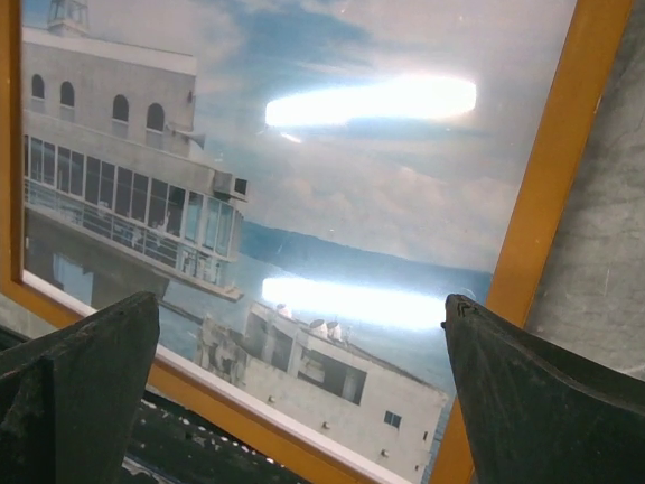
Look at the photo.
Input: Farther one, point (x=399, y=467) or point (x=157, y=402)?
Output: point (x=157, y=402)
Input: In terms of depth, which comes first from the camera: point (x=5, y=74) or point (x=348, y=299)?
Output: point (x=348, y=299)
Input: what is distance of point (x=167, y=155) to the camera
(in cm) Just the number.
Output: 33.7
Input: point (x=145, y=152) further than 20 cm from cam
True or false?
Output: true
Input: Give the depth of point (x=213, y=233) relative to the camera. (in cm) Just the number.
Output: 32.7
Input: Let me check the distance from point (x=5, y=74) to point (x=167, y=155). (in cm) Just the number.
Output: 18.0
